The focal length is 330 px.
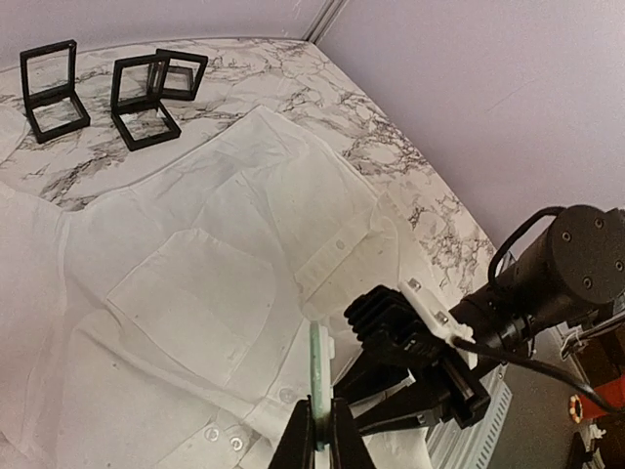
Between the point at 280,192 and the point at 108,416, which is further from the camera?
the point at 280,192

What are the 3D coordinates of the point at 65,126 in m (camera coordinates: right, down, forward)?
(-0.289, -0.131, 0.284)

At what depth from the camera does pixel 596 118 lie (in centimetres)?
45.2

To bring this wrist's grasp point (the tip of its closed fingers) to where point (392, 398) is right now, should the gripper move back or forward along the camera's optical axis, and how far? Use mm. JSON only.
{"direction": "forward", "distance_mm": 100}

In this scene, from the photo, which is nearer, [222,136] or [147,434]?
[147,434]

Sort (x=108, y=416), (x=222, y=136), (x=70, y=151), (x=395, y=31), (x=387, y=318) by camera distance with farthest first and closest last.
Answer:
(x=395, y=31) → (x=222, y=136) → (x=70, y=151) → (x=108, y=416) → (x=387, y=318)

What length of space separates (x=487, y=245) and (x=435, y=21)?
19.82 inches

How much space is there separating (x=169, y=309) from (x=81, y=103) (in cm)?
29.2

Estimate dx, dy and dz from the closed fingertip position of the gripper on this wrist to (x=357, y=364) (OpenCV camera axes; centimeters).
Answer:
(2.6, 3.4, 12.7)

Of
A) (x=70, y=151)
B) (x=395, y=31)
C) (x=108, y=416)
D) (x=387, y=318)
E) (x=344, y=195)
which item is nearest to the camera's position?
(x=387, y=318)

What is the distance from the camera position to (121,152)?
0.319 meters

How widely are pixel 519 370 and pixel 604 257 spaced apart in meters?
0.471

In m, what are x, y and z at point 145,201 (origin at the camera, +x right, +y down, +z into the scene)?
(-0.165, -0.037, 0.282)

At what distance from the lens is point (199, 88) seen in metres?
0.437

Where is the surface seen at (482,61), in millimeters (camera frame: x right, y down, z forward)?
(338, -371, 553)

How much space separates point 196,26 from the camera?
0.503m

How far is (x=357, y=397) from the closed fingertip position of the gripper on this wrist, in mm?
151

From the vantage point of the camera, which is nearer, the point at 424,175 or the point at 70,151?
the point at 70,151

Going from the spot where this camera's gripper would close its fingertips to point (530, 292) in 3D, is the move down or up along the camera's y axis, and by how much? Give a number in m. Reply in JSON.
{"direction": "up", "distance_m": 0.022}

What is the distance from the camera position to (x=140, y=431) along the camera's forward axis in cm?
18.4

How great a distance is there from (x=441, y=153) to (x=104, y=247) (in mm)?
682

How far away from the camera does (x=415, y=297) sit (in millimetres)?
150

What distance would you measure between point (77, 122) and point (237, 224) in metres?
0.233

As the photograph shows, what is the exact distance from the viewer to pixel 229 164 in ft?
1.211

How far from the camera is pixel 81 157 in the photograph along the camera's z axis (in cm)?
28.8

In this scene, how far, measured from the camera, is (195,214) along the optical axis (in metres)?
0.301

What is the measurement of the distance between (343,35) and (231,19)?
30.1 centimetres
